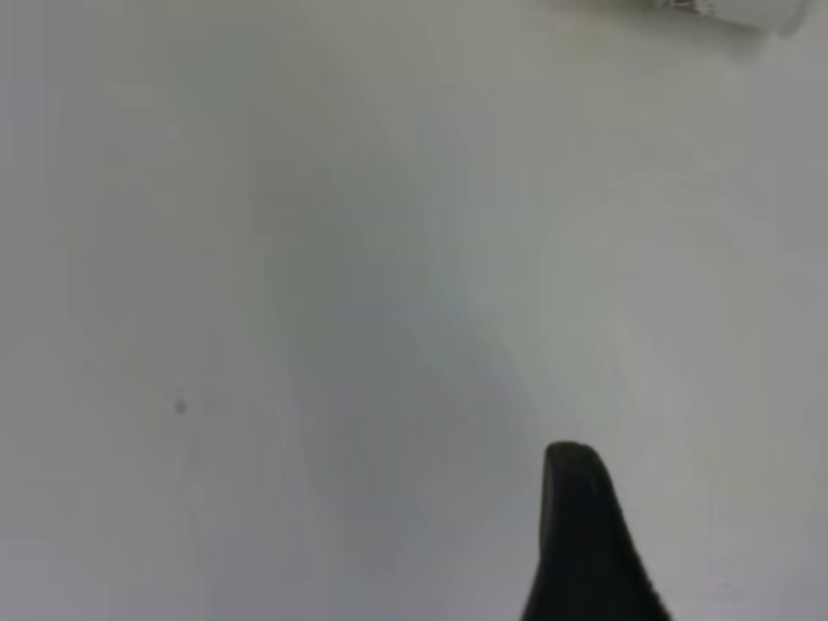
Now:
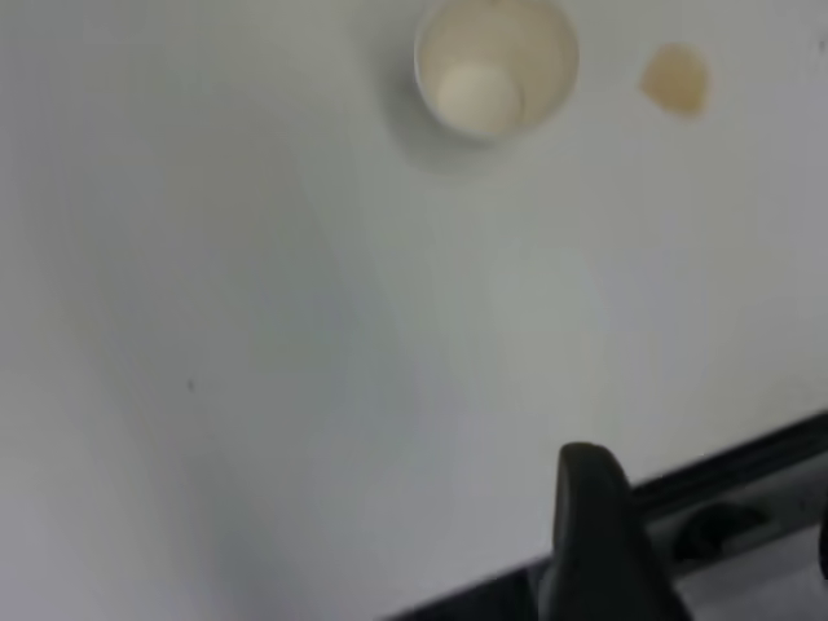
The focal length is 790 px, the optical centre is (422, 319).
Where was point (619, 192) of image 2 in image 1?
[797, 177]
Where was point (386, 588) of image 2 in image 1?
out of view
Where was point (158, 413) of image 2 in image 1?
[136, 481]
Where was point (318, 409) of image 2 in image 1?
[359, 482]
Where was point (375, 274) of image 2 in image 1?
[443, 292]
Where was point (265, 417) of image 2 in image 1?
[284, 491]
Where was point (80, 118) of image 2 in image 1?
[56, 80]
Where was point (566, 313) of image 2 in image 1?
[720, 351]
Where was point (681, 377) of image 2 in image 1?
out of view
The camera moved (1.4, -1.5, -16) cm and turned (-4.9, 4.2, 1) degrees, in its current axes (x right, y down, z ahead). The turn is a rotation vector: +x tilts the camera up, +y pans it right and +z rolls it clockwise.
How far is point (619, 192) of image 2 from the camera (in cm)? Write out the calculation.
Match in image 1: (797, 177)
Lens distortion: small
Corrected for the turn = (797, 177) rotated by (4.9, -4.2, -1) degrees = (732, 106)
Disparity in x = 732 - 619 = 113 px
Pixels from centre = 732 - 422 = 310 px
Depth = (focal length · move right - pixels from centre · move ahead) / disparity = (790 · 1.4 - 310 · (-16)) / 113 = (1106 - (-4960)) / 113 = 6066 / 113 = 53.7 cm
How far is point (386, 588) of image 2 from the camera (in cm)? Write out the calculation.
Match in image 1: out of view, so can't triangulate
Depth ≈ 54.9 cm
